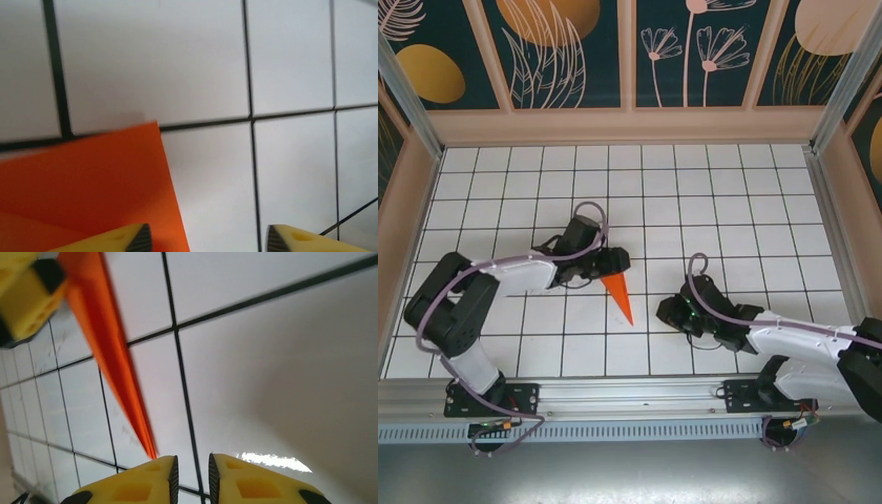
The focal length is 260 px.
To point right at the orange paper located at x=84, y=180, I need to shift 5 centimetres left and 2 centimetres up.
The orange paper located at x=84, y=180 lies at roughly 10 centimetres from the camera.
